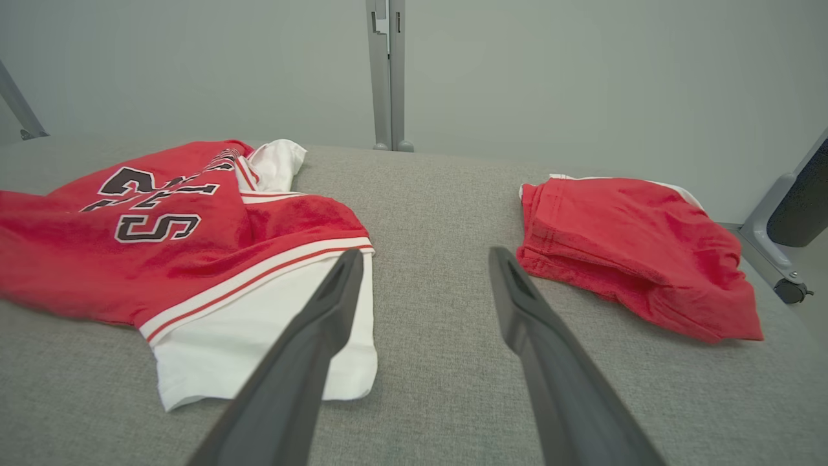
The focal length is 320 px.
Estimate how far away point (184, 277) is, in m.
0.221
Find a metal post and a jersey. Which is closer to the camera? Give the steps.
Metal post: pixel (381, 72), depth: about 65.8 cm
Jersey: pixel (130, 259), depth: about 22.9 cm
Depths: 22.9 < 65.8
Closer to the camera: jersey
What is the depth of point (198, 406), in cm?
17.2
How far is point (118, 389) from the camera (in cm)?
17.7
